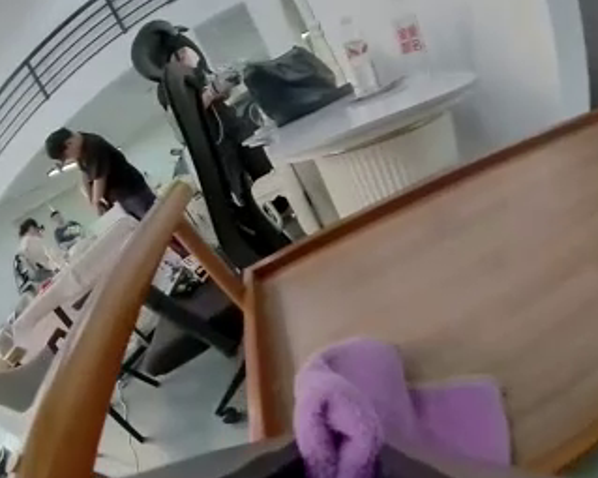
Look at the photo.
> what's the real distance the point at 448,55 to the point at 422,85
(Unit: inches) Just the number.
13.9
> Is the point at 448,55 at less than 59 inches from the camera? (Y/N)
Y.
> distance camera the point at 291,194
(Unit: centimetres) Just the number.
113.9
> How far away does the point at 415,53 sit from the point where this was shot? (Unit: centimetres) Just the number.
58.5
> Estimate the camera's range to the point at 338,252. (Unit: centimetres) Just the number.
27.3
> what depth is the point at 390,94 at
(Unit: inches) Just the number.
20.6
